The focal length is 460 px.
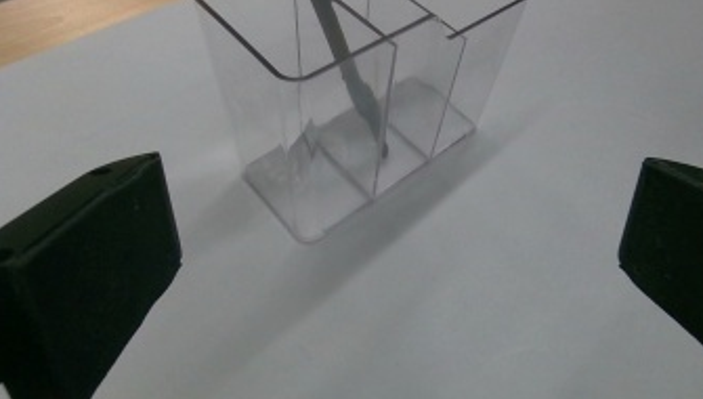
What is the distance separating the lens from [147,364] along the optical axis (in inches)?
7.33

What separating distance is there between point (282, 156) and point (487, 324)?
0.116 m

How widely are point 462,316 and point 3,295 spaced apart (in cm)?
17.7

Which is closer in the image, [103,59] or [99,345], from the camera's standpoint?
[99,345]

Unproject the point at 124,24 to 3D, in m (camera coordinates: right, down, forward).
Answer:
(-0.148, -0.115, 0.309)

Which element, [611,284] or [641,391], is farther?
[611,284]

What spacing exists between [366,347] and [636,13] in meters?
0.331

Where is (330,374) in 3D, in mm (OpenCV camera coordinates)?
(-9, 72, 186)

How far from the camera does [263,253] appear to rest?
0.216m

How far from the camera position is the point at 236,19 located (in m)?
0.178

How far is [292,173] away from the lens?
6.81 inches

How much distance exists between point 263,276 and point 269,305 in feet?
0.048

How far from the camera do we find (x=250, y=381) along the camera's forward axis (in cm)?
18.4

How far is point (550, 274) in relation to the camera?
215 mm

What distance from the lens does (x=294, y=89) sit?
0.136 meters

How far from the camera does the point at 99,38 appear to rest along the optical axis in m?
0.298

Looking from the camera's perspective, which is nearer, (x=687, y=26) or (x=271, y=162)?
(x=271, y=162)
